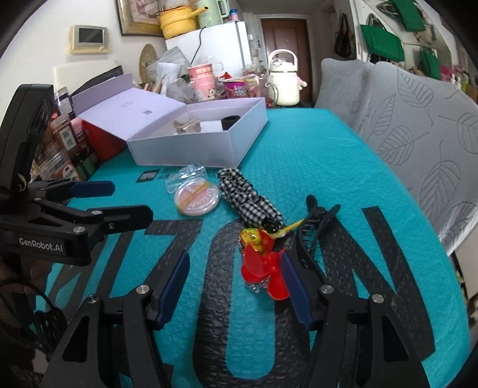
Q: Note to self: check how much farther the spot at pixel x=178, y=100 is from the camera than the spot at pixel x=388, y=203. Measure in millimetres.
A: 324
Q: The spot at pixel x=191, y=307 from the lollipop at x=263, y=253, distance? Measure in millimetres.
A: 71
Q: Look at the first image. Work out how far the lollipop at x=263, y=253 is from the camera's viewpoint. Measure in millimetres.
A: 130
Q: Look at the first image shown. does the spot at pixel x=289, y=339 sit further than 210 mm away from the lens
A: no
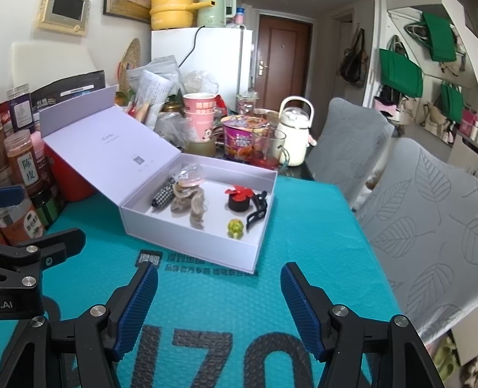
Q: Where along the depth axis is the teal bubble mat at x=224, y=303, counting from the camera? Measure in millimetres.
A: 266
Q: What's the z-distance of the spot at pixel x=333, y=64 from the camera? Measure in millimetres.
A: 2605
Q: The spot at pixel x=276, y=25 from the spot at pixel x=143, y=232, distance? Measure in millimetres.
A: 4084
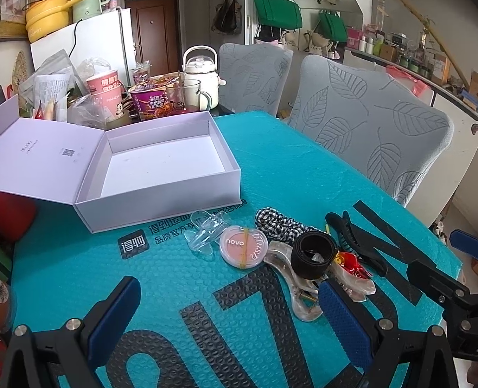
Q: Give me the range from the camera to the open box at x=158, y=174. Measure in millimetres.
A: 345
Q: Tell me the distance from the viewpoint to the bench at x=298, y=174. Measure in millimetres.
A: 357
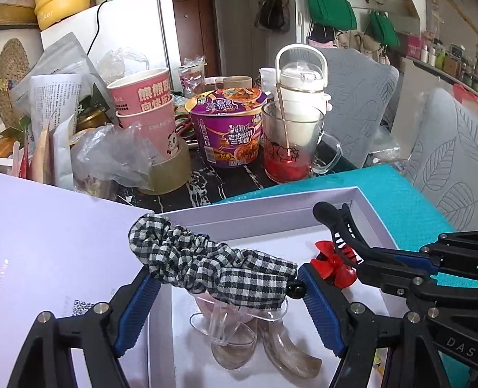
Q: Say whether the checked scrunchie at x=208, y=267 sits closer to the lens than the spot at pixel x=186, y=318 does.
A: yes
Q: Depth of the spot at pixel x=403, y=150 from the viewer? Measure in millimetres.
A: 1216
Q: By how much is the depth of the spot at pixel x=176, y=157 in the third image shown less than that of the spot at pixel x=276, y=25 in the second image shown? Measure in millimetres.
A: 2659
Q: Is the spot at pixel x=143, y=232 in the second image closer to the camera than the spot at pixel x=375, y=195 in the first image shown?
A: no
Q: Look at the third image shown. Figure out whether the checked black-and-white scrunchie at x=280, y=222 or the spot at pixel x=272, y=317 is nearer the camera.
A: spot at pixel x=272, y=317
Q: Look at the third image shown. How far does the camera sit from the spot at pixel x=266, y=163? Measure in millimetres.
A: 379
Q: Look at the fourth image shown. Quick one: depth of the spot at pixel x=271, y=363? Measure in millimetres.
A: 140
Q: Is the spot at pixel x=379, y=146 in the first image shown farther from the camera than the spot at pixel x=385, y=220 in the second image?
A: no
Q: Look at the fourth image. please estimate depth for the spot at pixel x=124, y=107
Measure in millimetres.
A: 228
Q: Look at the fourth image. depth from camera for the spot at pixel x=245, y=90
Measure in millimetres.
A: 357
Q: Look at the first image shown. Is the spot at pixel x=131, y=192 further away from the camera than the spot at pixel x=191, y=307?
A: yes
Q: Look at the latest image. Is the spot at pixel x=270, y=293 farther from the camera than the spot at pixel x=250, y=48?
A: no
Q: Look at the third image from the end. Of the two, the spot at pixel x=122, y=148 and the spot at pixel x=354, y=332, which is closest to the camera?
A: spot at pixel x=354, y=332
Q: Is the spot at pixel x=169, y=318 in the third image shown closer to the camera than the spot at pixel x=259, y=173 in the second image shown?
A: yes
